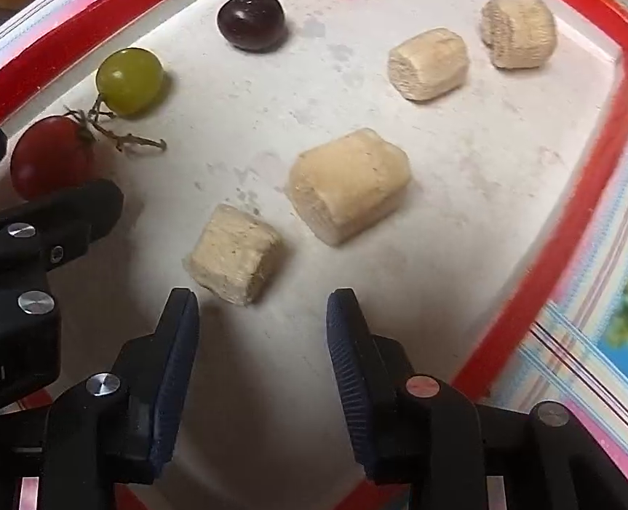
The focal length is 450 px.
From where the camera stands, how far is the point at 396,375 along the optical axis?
0.09 metres

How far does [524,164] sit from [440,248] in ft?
0.17

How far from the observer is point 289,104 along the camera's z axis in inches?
6.55

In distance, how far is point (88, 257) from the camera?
0.465 ft

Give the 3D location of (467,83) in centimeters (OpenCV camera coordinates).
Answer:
(6.8, -7.1, 17.4)

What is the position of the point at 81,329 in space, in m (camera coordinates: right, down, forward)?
(-0.076, 0.027, 0.133)

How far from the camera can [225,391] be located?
5.13 inches

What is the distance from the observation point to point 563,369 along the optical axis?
13.8cm

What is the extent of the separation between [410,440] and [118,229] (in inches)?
4.73

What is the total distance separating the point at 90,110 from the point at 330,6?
0.12 meters

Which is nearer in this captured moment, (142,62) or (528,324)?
(528,324)

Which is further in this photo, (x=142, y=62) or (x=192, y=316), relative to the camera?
(x=142, y=62)

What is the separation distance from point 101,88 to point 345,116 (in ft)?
0.31

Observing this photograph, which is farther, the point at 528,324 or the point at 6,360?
the point at 528,324

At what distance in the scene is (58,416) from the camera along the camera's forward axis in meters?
0.06

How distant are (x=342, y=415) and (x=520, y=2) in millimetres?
172

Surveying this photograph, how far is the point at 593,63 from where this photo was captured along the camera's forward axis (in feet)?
0.61

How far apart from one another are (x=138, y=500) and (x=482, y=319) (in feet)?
0.39

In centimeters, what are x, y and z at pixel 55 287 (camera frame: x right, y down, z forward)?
(-8.9, 1.4, 13.7)

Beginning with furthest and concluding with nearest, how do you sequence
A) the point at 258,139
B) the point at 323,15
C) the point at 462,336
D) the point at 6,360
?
1. the point at 323,15
2. the point at 258,139
3. the point at 462,336
4. the point at 6,360

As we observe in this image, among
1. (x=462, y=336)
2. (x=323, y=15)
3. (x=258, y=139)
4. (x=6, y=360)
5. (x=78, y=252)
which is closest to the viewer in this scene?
(x=6, y=360)

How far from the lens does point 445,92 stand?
17.2 cm

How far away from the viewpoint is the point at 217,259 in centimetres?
12.2
